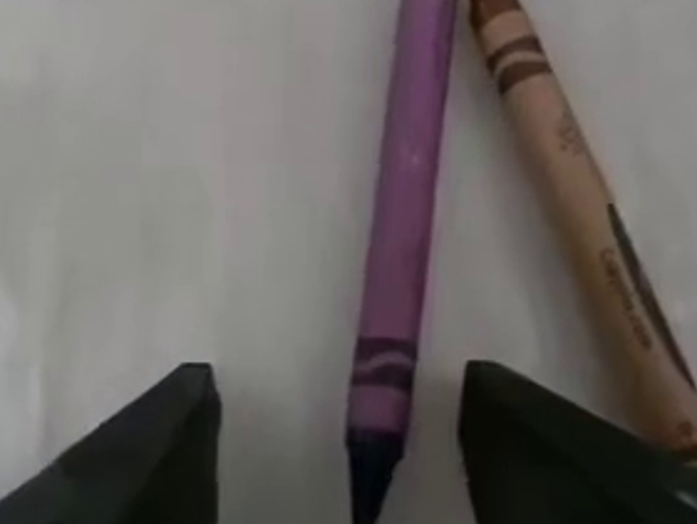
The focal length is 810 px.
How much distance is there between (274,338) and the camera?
0.115 meters

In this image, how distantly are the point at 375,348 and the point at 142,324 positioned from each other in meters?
0.034

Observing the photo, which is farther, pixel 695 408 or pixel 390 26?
pixel 390 26

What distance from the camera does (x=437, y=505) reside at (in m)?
0.110

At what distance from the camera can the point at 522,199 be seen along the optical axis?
126 mm

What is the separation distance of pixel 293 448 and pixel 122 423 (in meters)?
0.033

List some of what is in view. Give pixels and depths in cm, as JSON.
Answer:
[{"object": "purple crayon", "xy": [395, 204], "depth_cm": 11.7}, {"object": "brown crayon", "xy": [594, 242], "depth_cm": 12.0}]

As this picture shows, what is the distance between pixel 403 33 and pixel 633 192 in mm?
43

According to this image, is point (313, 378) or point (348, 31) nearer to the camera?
point (313, 378)

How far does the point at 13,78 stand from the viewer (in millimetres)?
127

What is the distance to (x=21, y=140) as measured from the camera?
0.123 metres

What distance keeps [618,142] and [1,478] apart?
0.105m

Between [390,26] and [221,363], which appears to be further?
[390,26]

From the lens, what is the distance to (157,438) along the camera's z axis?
0.079 metres

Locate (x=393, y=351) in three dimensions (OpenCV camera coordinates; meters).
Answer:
(0.006, 0.012, 0.110)

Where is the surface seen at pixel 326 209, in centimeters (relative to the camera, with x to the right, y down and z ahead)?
(-0.4, -0.8, 12.3)

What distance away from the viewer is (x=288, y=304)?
117 mm

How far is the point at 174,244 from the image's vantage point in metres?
0.119
